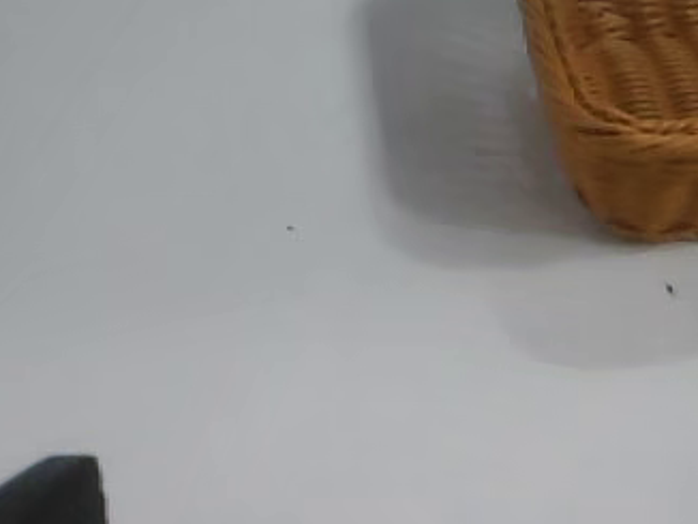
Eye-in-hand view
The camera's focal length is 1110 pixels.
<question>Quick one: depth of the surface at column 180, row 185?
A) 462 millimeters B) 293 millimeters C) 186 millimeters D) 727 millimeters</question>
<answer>A</answer>
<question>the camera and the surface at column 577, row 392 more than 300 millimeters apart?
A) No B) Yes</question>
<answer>B</answer>
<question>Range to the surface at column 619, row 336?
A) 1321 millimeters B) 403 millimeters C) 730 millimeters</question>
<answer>B</answer>
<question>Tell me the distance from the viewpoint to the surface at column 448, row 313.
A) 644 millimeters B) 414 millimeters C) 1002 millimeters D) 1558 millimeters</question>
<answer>B</answer>
